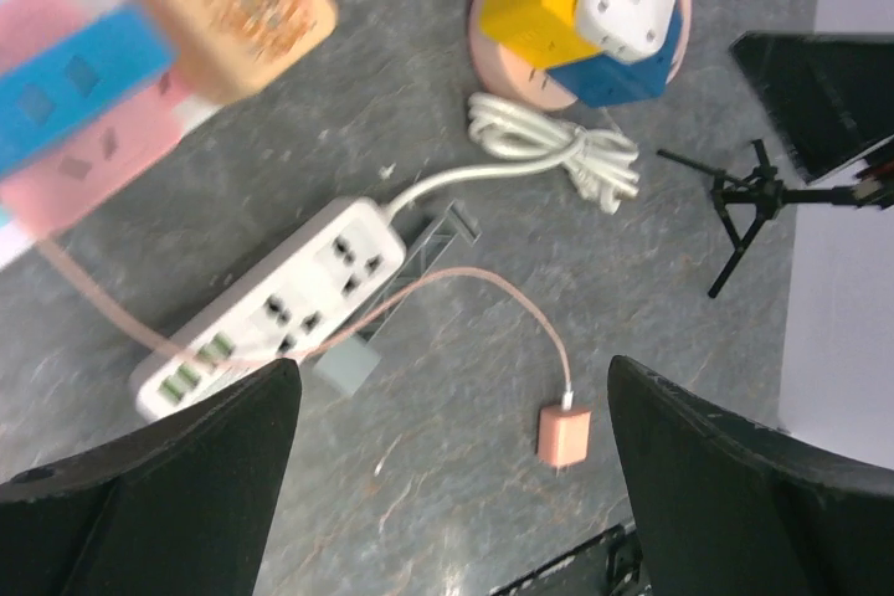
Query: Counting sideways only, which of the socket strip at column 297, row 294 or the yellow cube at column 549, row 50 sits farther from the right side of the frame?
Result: the socket strip
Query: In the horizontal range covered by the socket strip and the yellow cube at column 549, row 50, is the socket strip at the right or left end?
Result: left
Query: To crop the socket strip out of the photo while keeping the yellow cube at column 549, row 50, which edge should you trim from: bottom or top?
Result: bottom
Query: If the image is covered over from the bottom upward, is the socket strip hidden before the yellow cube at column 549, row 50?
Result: yes
